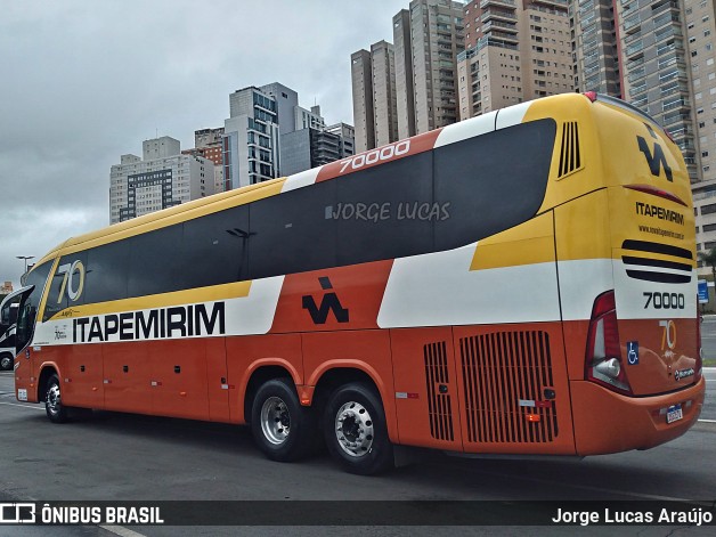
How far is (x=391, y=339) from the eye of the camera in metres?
6.75

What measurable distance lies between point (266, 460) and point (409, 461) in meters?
2.29

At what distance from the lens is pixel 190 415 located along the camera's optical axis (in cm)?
943

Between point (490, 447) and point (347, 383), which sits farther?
point (347, 383)

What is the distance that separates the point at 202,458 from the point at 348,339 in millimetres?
2961

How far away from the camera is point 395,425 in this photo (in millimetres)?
6599

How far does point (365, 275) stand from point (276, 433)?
2601mm

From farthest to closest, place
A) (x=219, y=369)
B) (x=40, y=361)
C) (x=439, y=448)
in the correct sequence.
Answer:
(x=40, y=361) → (x=219, y=369) → (x=439, y=448)

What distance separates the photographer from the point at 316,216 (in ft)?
25.7

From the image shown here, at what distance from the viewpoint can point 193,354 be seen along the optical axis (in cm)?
944

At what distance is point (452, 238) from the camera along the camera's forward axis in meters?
6.25

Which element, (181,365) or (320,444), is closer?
(320,444)

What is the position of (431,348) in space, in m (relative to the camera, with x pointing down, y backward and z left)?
(0.79, -6.37, -0.73)

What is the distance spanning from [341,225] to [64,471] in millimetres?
4593

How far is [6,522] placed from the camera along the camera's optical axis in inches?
224

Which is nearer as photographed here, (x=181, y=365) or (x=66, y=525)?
(x=66, y=525)

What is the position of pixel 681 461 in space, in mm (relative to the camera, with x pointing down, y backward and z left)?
(2239, -7478, -3756)

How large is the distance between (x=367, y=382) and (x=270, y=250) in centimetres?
229

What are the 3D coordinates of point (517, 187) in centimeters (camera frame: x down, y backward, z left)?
(-73, -581, -144)

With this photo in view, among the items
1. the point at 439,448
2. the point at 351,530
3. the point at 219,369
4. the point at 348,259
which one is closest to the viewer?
the point at 351,530

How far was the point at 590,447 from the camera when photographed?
5202 millimetres

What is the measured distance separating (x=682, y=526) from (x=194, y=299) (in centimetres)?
682

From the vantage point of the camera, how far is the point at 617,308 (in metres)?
5.32
